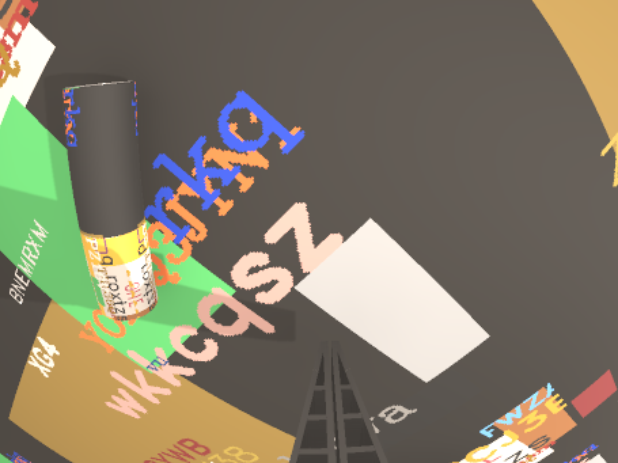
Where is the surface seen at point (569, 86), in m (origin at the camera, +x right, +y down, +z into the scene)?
(0.086, -0.047, 0.087)

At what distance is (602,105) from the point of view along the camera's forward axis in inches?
3.49

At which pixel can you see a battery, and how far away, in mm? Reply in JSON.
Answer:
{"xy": [110, 196], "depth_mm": 82}

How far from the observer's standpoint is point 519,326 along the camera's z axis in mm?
128

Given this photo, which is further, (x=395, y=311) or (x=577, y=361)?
(x=577, y=361)

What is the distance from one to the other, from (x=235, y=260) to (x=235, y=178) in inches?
1.07

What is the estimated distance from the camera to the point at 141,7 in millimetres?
78

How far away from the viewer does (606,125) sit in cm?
9.2

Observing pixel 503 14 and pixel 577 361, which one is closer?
pixel 503 14

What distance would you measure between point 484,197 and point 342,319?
0.06 meters

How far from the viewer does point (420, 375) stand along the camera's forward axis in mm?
138

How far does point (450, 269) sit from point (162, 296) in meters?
0.10

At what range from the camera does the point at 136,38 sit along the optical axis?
8.2cm

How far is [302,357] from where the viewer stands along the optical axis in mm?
131

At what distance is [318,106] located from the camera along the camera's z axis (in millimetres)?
92

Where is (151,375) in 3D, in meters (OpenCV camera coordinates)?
(-0.070, 0.064, 0.137)

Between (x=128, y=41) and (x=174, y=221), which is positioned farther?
(x=174, y=221)

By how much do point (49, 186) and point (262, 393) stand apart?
0.12 m
